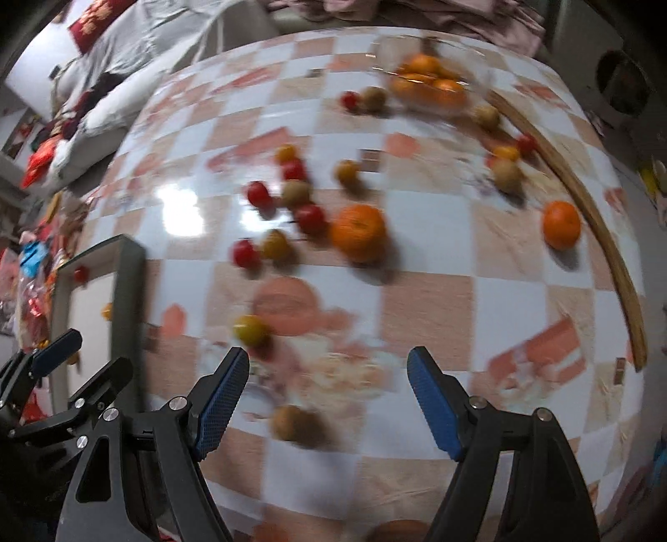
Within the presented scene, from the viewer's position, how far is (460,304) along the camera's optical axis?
0.501 feet

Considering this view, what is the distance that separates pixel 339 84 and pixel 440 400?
0.305 m

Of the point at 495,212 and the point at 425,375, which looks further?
the point at 495,212

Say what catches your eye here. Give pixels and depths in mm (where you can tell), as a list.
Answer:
- yellow tomato (249, 329): 158 mm
- brown round fruit (292, 422): 137 mm
- clear bowl (430, 81)
- wooden strip (605, 234)
- large orange (359, 232): 147 mm

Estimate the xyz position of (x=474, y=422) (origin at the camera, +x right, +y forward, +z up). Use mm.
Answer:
(46, 62, -43)

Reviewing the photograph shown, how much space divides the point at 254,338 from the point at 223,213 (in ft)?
0.377

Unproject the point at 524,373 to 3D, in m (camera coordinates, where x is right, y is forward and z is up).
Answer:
(0.136, 0.131, -0.062)

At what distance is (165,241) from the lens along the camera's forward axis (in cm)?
21.3

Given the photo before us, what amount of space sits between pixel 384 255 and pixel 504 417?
128mm

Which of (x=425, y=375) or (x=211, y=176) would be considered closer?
(x=425, y=375)

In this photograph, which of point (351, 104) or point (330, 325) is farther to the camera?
point (351, 104)

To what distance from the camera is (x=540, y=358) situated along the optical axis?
0.428 feet

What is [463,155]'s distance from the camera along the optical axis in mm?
177

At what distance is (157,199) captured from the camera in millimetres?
232

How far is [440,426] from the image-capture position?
0.234 ft

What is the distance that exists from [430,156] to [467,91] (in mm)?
71

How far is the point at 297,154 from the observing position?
19.2 cm

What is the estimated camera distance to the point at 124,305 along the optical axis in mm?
181
